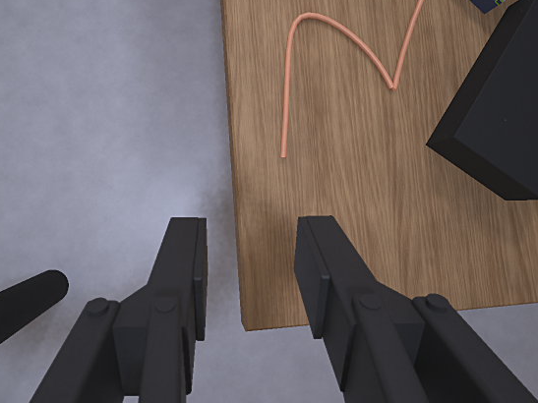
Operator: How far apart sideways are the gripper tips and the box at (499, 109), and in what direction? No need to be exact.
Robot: right: 0.22 metres
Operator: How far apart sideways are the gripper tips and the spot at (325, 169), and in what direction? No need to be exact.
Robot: right: 0.08 metres
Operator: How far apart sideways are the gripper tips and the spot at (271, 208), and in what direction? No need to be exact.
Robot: right: 0.03 metres
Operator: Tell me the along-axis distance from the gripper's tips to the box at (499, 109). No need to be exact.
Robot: about 0.19 metres
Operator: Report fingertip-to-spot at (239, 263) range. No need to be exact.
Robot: about 0.20 metres
